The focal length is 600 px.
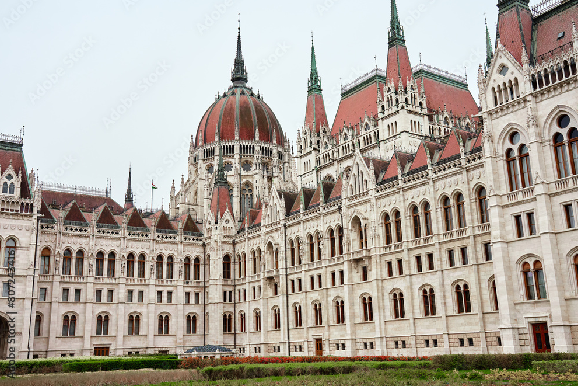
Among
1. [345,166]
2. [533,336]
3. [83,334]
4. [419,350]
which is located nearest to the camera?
[533,336]

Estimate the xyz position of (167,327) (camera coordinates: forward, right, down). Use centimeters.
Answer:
(6639, -1352, 1502)

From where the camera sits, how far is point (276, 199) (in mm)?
63971

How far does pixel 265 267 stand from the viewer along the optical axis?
64129 millimetres

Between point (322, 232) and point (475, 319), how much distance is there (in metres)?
18.8

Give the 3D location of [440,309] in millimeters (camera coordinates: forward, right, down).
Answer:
(43765, 11107, 8534)

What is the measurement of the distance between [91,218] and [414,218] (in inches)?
1435

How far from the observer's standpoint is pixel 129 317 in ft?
211

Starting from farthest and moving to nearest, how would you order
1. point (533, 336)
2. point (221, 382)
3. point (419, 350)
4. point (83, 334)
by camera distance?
point (83, 334), point (419, 350), point (533, 336), point (221, 382)

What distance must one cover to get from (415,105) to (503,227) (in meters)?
34.0

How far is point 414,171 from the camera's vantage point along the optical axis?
4861 centimetres

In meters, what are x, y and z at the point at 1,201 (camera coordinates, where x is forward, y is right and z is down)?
(56.63, -27.33, 0.83)

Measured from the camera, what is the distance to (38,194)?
58880mm

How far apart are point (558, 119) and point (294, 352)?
110 feet

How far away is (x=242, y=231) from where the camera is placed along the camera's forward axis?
70.2 meters

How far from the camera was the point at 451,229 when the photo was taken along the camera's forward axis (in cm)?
4458

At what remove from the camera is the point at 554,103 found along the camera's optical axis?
36.7 m

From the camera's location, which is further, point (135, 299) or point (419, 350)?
point (135, 299)

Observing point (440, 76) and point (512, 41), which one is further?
point (440, 76)

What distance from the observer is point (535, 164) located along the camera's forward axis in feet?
120

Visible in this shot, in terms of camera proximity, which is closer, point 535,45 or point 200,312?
point 535,45

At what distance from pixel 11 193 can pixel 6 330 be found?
1293 cm

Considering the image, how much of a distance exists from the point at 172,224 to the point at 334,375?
46.4 meters
